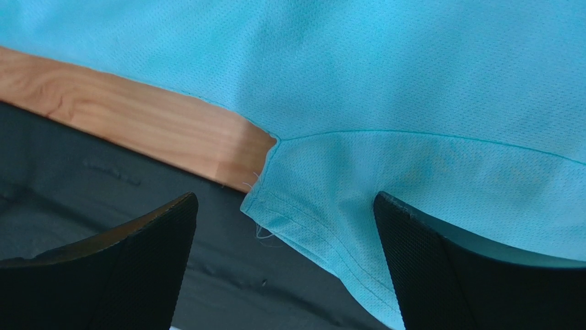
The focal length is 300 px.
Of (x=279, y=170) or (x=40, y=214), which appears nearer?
(x=279, y=170)

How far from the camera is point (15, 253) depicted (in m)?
0.204

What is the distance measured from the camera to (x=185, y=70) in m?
0.140

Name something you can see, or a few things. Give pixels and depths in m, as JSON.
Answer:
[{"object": "black mat", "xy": [103, 199], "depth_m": 0.179}, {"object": "sleeve", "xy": [345, 189], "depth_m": 0.148}]

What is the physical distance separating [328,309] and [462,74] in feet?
0.479

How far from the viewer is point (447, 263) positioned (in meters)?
0.083

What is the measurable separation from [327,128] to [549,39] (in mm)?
94

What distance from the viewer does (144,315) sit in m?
0.095

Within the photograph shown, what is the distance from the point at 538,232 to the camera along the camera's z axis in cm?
13.8

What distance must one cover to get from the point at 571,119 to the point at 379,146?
0.256 ft

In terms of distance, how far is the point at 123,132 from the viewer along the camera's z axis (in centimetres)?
16.3

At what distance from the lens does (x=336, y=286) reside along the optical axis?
173 millimetres

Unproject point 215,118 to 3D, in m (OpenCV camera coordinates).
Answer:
(-0.038, -0.023, 0.151)

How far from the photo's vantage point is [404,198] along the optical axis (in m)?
0.144

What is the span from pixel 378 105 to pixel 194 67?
88 millimetres

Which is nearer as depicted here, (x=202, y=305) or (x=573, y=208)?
(x=573, y=208)

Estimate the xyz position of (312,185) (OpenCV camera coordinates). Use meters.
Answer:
(0.012, 0.011, 0.148)

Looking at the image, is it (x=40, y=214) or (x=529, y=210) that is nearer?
(x=529, y=210)
